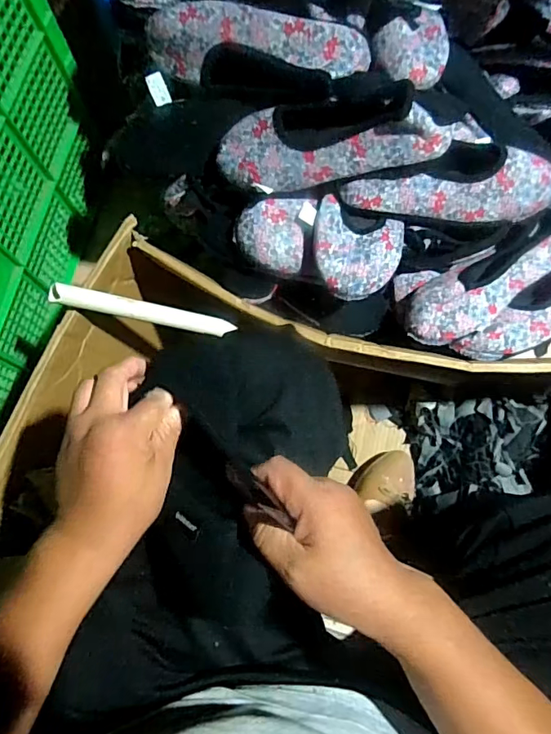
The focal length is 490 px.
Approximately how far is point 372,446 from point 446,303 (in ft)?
1.035

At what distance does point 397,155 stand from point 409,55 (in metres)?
0.158

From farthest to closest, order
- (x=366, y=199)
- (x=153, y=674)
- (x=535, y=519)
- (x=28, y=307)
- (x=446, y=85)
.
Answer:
(x=28, y=307)
(x=446, y=85)
(x=366, y=199)
(x=535, y=519)
(x=153, y=674)

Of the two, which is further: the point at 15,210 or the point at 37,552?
the point at 15,210

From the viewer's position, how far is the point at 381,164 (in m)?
0.527

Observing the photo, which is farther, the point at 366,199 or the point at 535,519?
the point at 366,199

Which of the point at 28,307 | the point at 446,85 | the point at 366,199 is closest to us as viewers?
the point at 366,199

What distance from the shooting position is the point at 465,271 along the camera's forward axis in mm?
623

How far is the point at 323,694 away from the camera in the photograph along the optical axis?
1.179 ft

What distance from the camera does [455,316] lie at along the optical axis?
594 mm

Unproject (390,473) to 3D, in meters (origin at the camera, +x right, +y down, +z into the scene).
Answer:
(0.180, 0.166, 0.766)

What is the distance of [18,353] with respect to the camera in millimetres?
828

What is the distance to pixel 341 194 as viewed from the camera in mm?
567

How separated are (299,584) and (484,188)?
1.573ft

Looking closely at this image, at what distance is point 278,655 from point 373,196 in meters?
0.476

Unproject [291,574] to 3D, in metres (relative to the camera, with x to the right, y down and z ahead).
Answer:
(0.010, 0.127, 0.303)

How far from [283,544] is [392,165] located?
412 mm

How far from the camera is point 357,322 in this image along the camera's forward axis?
2.130 ft

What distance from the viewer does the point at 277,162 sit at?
545mm

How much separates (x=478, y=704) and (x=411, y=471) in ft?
1.670

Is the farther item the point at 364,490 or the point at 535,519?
the point at 364,490

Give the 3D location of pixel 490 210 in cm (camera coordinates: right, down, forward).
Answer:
(25.2, -18.4, 56.7)

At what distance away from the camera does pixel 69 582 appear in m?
0.322
